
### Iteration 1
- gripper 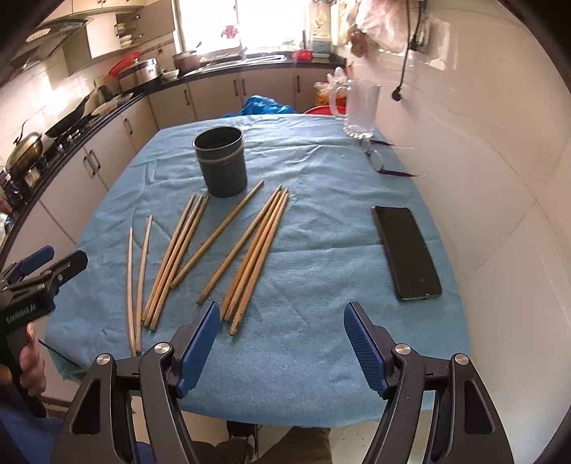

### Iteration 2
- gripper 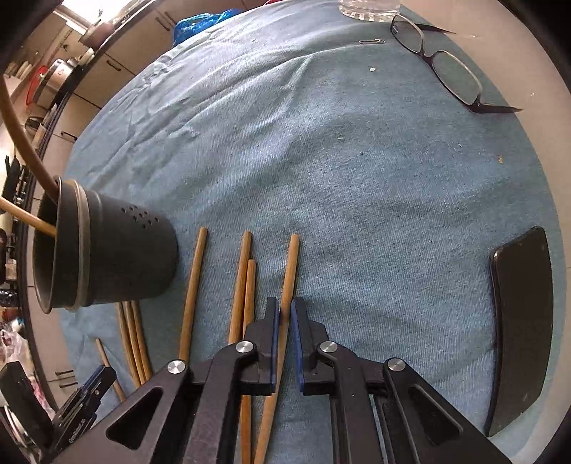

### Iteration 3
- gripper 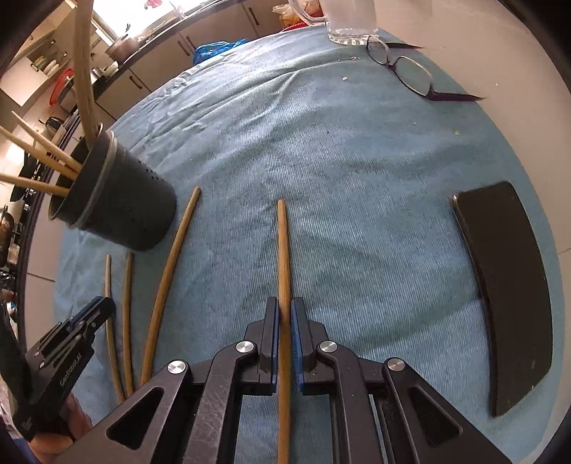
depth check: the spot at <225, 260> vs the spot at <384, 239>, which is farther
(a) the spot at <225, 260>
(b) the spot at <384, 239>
(a)

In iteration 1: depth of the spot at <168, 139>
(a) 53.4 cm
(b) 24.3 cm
(a)

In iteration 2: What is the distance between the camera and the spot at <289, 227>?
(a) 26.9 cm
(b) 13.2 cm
(b)

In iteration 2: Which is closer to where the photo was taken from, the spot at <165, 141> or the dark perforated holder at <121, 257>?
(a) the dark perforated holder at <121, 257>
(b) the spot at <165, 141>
(a)

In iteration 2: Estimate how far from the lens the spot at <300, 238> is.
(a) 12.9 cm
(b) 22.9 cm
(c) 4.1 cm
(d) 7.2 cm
(a)

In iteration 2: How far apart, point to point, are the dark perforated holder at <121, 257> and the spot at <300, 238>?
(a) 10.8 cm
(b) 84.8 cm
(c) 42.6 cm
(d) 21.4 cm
(a)

